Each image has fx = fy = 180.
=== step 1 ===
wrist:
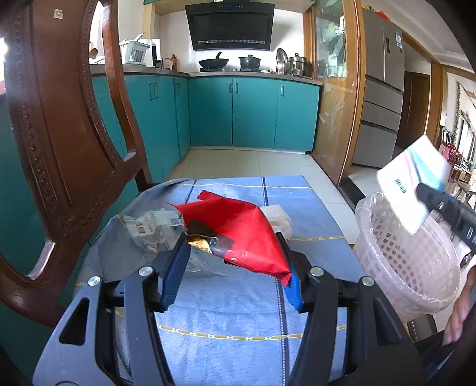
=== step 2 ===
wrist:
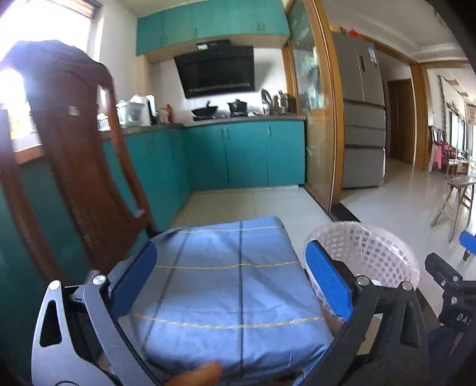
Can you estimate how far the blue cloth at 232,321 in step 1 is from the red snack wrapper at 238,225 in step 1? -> 5.6 inches
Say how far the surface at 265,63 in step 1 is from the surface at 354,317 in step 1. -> 90.0 inches
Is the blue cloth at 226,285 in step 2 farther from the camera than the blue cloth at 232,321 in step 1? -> yes
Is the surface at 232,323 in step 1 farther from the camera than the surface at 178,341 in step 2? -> no
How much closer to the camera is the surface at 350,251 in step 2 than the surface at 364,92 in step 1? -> 24.3 inches
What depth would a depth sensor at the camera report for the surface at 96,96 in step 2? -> 13.1 inches
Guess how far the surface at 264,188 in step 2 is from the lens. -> 78.3 inches
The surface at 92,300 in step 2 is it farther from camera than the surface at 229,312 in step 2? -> no
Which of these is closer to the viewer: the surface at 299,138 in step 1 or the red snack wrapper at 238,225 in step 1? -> the red snack wrapper at 238,225 in step 1
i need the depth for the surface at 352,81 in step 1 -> 35.3 inches
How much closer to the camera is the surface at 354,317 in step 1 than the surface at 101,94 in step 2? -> 13.5 inches
